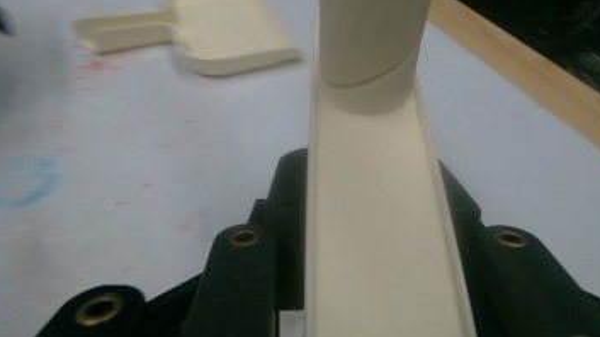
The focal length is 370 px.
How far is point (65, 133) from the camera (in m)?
0.268
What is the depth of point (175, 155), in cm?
25.9
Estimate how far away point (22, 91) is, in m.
0.296
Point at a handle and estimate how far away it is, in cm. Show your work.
Position in the image: (116, 33)
Edge pixels: (79, 36), (169, 28)
Apparent span = √((169 - 79)² + (36 - 28)²) = 90 px
Actual span ≈ 8.0 cm
Distance from the camera = focal length × actual span / apparent span = 370 × 8.0 / 90 = 32.9 cm
